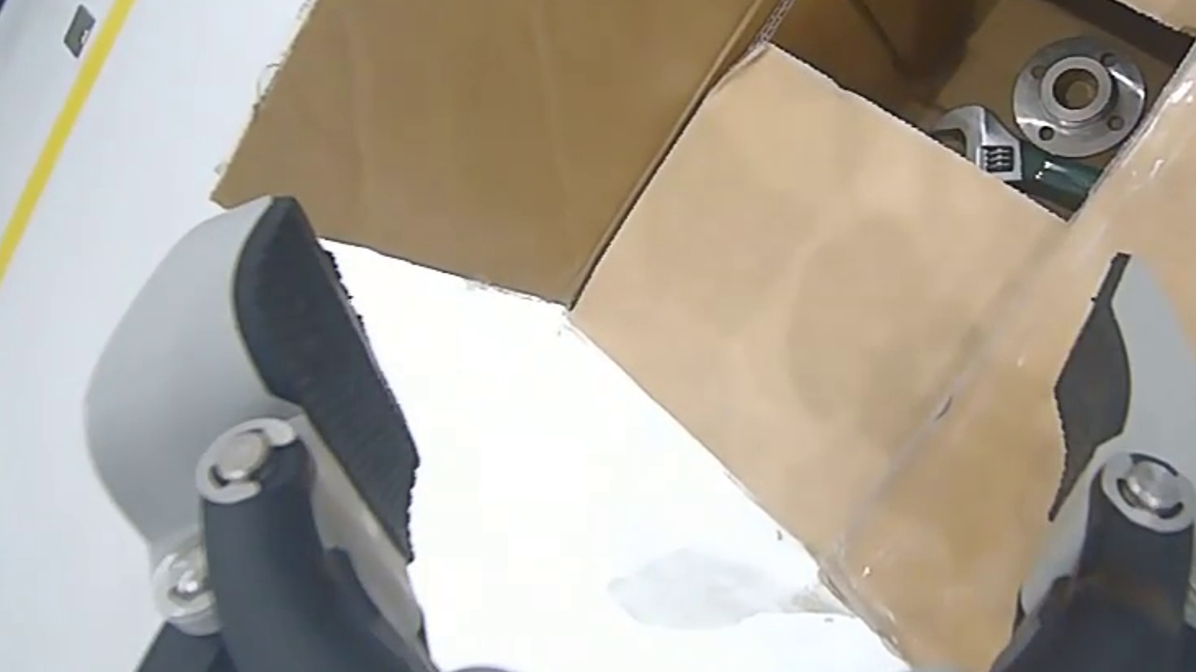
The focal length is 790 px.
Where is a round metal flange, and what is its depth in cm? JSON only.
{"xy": [1080, 94], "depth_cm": 34.8}
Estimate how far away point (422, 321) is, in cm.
51.8
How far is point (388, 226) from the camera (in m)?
0.247
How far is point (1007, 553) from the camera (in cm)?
20.3
